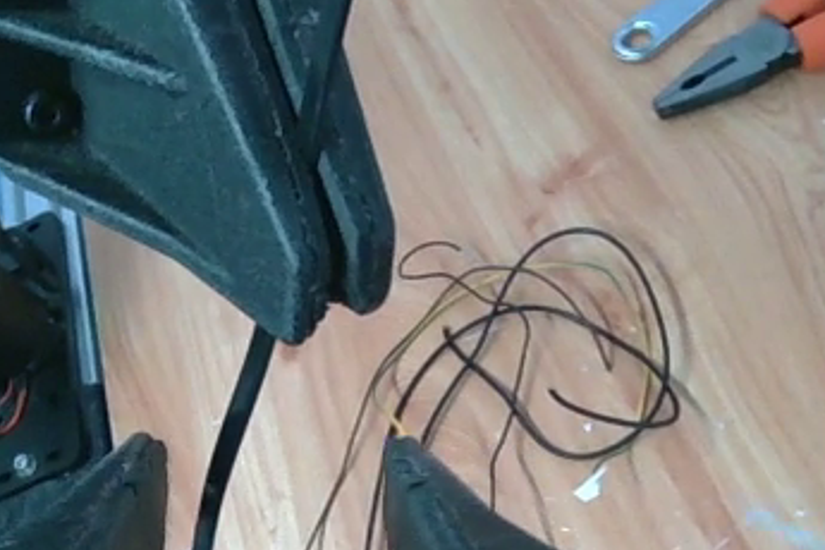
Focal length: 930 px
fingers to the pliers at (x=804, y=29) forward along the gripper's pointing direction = 30.9 cm.
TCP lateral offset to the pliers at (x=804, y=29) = Right 25.4 cm.
